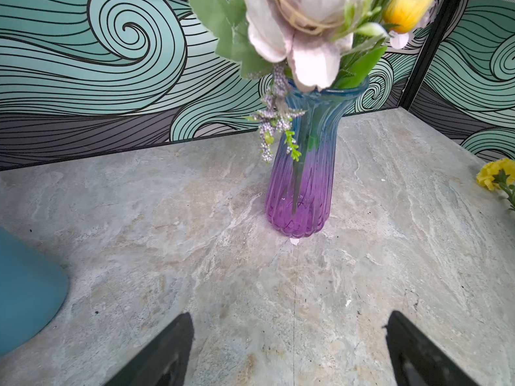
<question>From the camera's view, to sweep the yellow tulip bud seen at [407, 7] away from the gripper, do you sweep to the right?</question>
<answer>Yes.</answer>
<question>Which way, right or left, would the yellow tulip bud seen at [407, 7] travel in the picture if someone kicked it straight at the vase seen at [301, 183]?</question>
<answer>Left.</answer>
